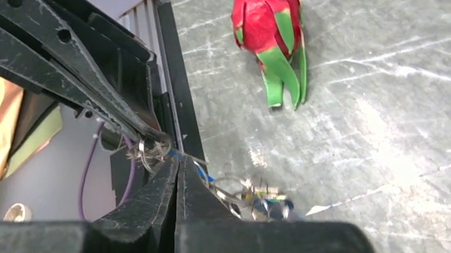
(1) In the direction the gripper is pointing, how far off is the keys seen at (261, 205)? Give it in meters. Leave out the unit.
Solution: 0.084
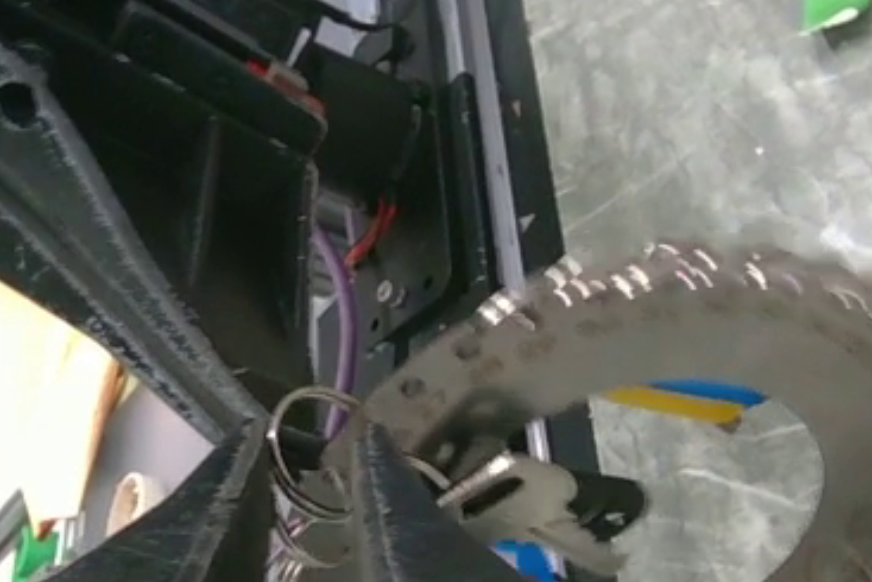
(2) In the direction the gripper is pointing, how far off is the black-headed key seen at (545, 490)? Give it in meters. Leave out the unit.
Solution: 0.006
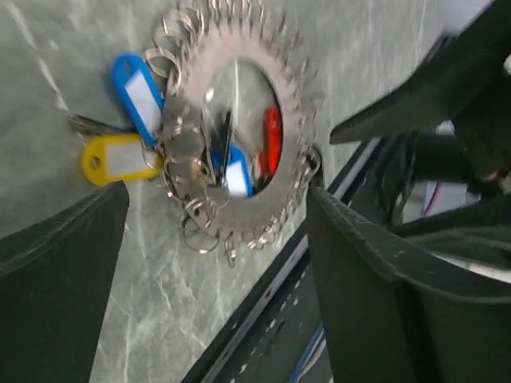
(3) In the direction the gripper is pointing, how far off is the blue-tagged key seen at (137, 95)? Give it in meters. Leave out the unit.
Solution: 0.061
